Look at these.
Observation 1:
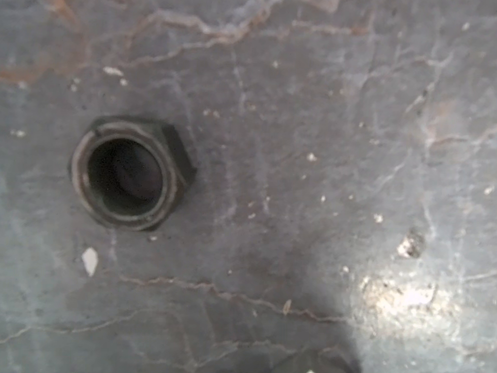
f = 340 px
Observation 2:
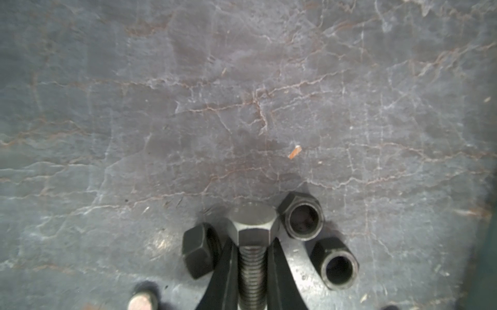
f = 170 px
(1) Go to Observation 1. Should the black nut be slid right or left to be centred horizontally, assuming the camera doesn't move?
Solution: Right
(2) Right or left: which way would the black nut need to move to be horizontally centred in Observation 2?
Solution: Left
